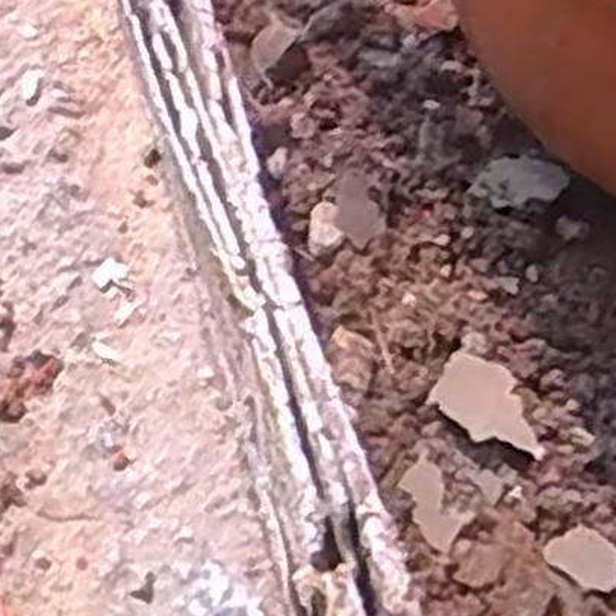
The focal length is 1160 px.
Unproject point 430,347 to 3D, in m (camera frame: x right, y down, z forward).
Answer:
(0.039, 0.012, 0.390)

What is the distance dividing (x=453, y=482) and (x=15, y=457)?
19.2 cm

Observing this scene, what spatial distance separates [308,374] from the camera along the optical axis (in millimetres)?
321

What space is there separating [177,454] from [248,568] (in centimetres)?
5.3

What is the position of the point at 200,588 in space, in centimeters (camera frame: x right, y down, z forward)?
(-4.1, 10.2, 44.5)

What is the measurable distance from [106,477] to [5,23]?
261mm

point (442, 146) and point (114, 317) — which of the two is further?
point (114, 317)

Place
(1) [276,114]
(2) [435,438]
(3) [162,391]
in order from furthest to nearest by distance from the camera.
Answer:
1. (3) [162,391]
2. (1) [276,114]
3. (2) [435,438]

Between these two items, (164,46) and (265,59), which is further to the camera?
(265,59)

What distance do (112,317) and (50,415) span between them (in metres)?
0.053

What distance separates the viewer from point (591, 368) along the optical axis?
0.405 metres

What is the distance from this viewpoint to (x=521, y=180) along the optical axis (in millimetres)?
433

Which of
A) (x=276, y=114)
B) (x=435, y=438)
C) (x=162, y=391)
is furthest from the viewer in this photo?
(x=162, y=391)

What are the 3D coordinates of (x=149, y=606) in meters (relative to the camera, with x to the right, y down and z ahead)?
(-0.059, 0.108, 0.442)

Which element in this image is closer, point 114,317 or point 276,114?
point 276,114

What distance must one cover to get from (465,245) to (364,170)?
4.4cm

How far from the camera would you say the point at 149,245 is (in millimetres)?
525

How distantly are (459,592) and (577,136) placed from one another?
0.450ft

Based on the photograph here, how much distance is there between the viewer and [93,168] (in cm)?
54.7

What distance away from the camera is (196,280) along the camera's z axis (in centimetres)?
51.0

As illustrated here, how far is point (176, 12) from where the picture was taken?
392mm

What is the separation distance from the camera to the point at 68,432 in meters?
0.477

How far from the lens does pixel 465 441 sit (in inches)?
14.60
